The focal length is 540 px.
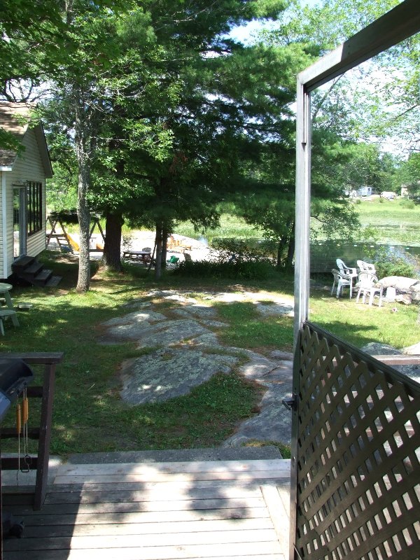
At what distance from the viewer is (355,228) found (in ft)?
6.86

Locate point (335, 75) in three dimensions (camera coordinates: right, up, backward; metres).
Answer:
(0.51, 0.82, -2.16)

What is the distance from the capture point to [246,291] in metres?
14.7

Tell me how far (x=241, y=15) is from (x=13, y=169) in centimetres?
718

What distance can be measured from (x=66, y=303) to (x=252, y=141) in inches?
279

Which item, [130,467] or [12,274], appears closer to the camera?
[130,467]

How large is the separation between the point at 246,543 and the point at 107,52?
5.92 metres

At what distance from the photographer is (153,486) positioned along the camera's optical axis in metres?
3.24

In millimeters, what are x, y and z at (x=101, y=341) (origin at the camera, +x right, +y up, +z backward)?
(-1852, -1061, -9164)

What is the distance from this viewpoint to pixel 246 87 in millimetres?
13547

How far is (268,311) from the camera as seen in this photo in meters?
12.0

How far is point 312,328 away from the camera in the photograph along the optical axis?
2371 millimetres

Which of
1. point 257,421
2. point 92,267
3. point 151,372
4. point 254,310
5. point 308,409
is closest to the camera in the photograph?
point 308,409

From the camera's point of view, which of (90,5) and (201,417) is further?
(90,5)

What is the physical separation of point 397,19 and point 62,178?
20.3 meters

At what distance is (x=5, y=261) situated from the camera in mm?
12883

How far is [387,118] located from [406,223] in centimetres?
34

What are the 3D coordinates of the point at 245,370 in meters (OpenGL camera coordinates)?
(0.47, -1.20, -7.09)

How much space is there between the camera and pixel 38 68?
9.20 m

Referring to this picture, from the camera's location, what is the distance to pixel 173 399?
6156mm

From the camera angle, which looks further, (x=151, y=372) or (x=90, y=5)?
(x=90, y=5)

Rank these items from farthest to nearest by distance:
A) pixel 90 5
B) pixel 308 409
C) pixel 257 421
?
1. pixel 90 5
2. pixel 257 421
3. pixel 308 409

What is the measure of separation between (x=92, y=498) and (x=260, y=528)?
986 millimetres
